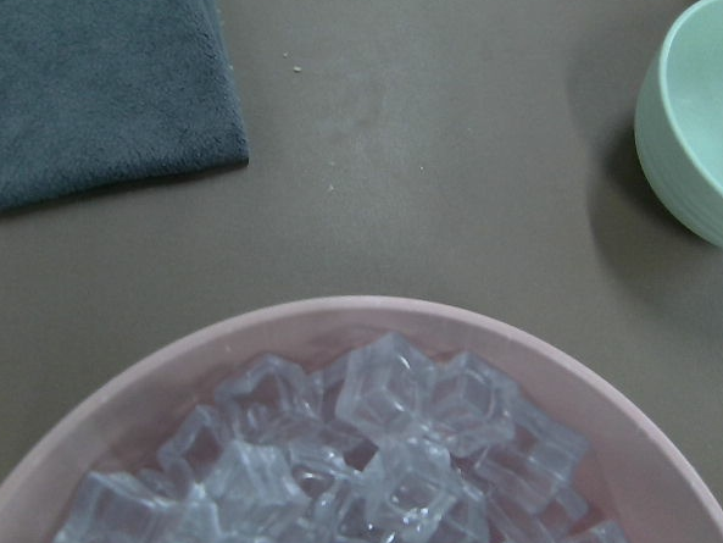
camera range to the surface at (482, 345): 0.16 meters
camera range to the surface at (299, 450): 0.17 meters
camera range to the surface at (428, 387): 0.17 meters
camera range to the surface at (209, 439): 0.16 meters
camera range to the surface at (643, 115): 0.26 meters
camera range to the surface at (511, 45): 0.31 meters
